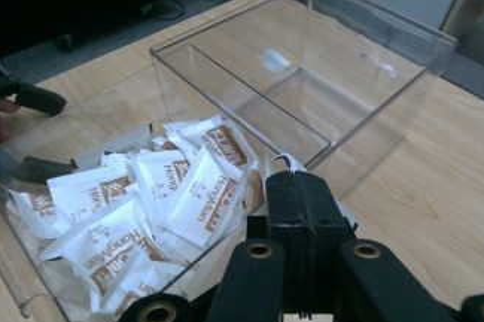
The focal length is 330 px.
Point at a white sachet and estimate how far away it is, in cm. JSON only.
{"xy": [200, 200], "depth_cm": 22.6}
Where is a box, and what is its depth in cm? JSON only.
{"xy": [303, 69], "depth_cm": 40.4}
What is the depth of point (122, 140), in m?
0.258
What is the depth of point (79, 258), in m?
0.181
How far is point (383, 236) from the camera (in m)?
0.278
